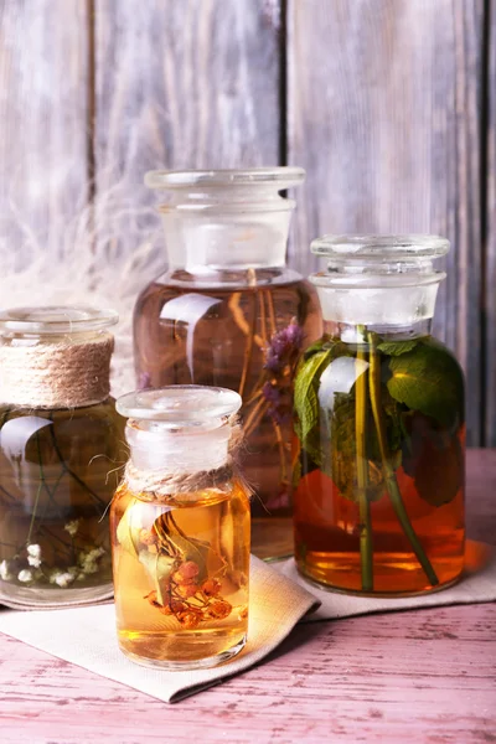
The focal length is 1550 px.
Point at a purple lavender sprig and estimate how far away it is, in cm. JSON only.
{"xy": [278, 371], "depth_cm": 72.9}
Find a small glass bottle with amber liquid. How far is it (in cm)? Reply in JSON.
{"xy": [180, 530], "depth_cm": 61.8}
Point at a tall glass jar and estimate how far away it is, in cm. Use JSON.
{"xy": [234, 320], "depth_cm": 71.7}
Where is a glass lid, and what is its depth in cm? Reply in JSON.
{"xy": [227, 177], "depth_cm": 72.0}
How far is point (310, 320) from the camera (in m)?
0.744
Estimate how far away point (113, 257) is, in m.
0.956
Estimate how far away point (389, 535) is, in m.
0.682
